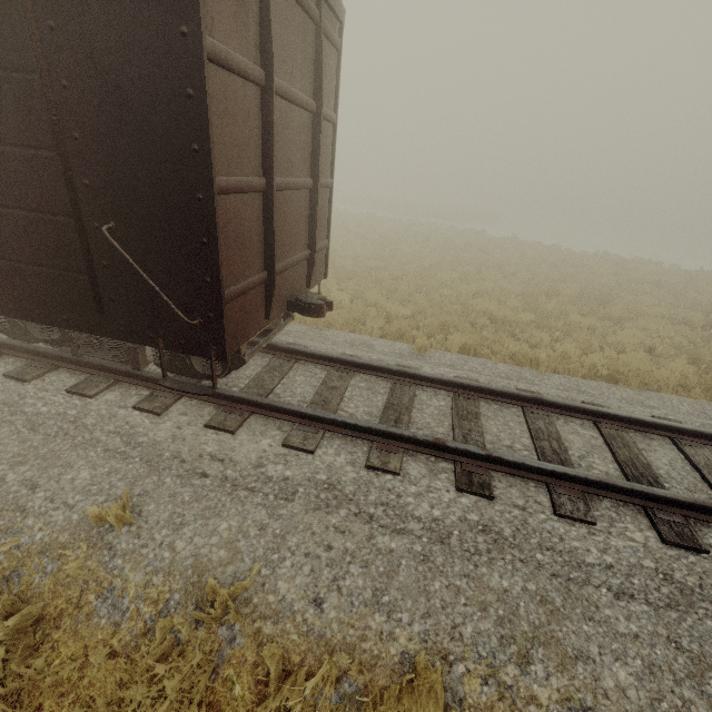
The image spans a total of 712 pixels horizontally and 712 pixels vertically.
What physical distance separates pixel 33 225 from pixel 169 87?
6.34 ft

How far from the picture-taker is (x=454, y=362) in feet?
22.4

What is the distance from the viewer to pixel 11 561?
10.1 ft

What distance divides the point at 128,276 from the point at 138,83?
1516 mm

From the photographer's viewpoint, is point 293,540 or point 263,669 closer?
point 263,669

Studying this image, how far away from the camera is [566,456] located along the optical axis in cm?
437

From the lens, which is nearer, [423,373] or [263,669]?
[263,669]

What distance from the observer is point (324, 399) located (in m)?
4.93

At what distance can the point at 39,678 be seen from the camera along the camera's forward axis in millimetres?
2395

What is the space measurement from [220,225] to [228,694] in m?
3.60

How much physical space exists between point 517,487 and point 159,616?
356cm

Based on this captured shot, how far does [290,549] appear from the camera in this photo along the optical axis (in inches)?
126

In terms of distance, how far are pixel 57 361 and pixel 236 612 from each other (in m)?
4.50

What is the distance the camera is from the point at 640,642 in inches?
110

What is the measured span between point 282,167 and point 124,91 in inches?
63.5

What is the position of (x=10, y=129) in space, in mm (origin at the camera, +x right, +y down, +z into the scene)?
(-2826, -1852, 2912)

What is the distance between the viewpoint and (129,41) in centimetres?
245

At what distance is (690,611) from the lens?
9.95ft

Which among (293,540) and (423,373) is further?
(423,373)

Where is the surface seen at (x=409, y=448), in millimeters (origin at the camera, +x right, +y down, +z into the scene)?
(635, 1093, 4188)

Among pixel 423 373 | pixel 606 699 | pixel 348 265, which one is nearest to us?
pixel 606 699

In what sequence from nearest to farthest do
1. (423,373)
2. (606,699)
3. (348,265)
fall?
(606,699)
(423,373)
(348,265)

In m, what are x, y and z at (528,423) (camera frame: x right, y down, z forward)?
(2.39, 0.93, 4.92)
